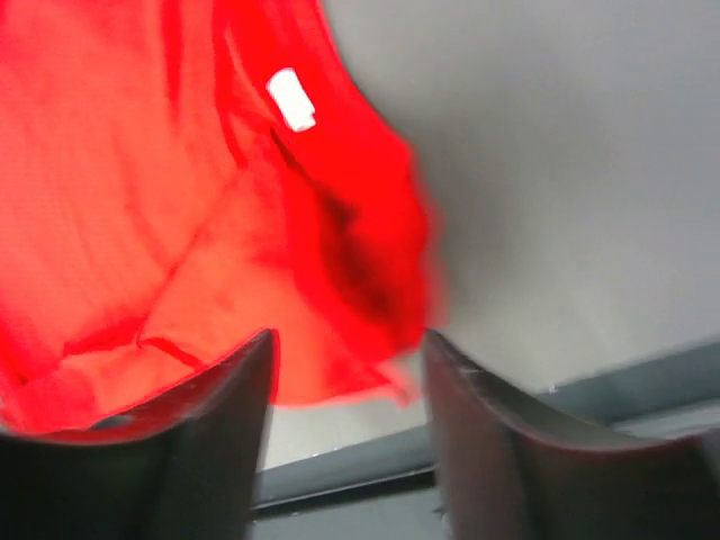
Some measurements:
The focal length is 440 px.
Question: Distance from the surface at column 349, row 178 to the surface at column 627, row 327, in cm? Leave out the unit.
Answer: 14.2

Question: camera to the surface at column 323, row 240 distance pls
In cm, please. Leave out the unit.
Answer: 22.6

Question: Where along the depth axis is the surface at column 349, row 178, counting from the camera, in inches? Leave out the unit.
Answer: 8.5

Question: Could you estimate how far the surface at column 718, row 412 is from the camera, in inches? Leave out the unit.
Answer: 7.1

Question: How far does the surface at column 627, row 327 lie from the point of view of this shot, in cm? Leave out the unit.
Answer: 18.9

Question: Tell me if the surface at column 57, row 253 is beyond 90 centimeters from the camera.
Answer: no

